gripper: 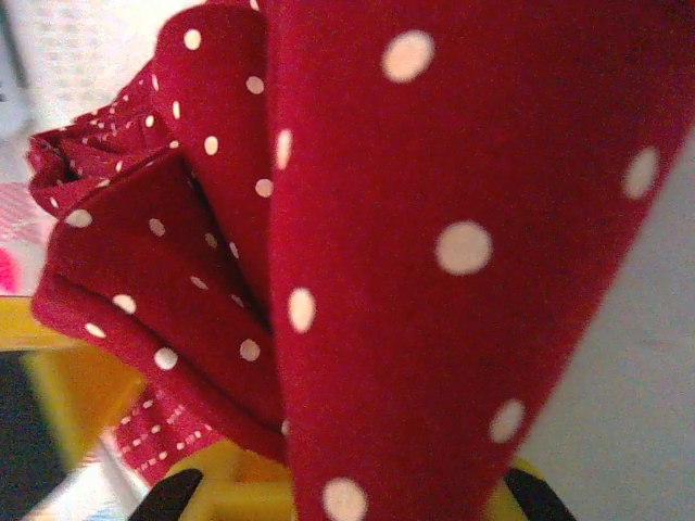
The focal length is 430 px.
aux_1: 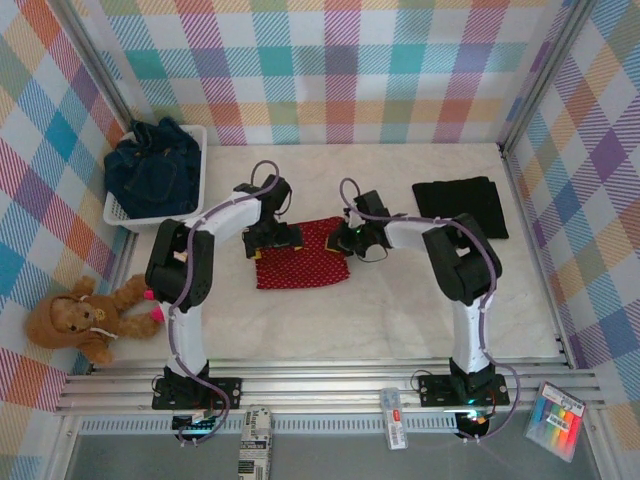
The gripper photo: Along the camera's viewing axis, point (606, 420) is 6.9 cm out.
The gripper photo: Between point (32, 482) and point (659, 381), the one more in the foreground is point (659, 381).
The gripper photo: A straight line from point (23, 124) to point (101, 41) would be 23.1 cm long.
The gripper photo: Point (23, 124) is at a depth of 35.4 cm.
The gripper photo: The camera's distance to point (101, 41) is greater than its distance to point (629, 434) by 12.2 cm.
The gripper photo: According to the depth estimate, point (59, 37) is 23.6 cm from the camera.
